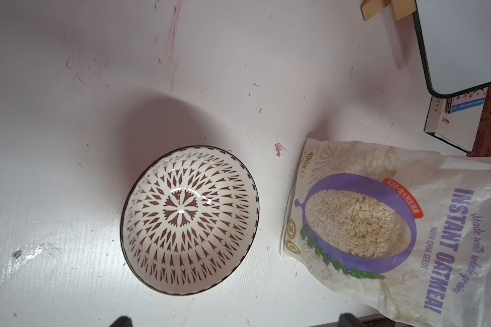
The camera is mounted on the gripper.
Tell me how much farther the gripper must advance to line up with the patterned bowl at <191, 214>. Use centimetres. Approx. 13.8 centimetres
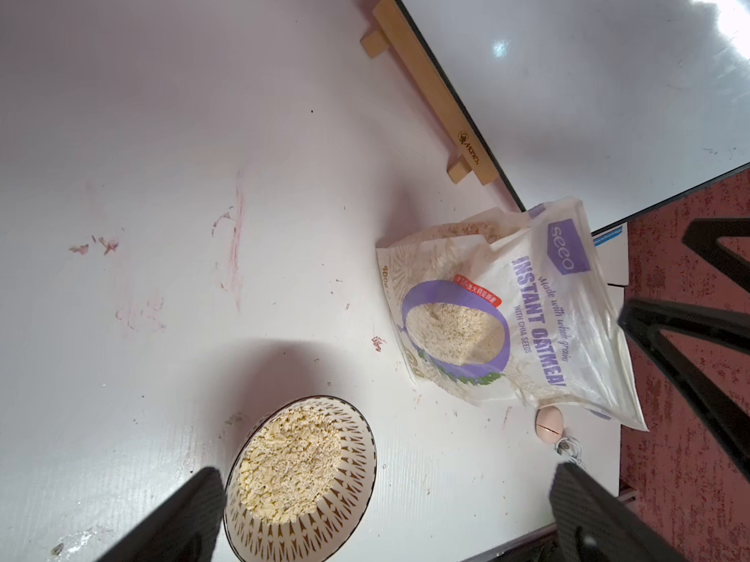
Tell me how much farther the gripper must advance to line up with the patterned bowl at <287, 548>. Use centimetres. Approx. 8.1 centimetres
